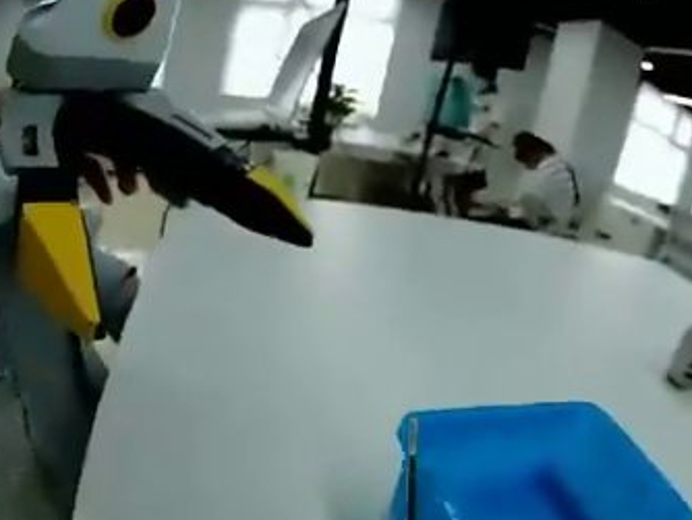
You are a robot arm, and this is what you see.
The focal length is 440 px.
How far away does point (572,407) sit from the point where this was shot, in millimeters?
Seen from the camera, point (572,407) lies at a depth of 197 mm.
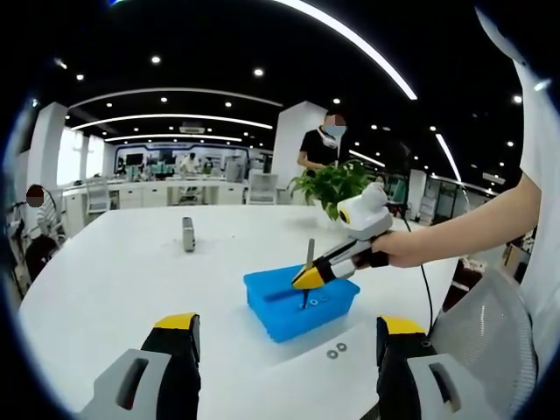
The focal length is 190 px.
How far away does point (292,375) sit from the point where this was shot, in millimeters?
Seen from the camera, point (292,375) lies at a depth of 171 mm.
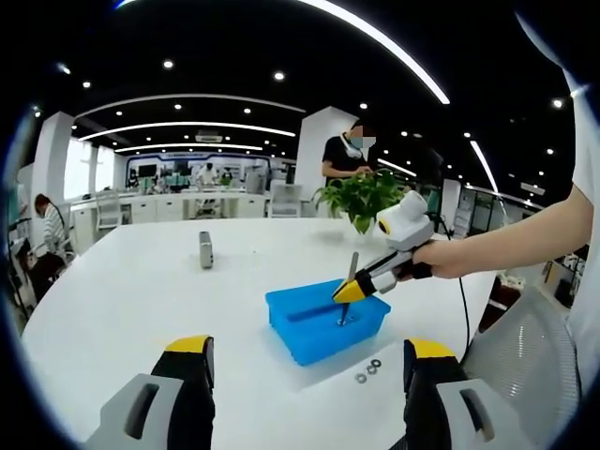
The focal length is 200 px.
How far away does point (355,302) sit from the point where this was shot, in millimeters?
Seen from the camera, point (355,302) lies at a depth of 348 mm.
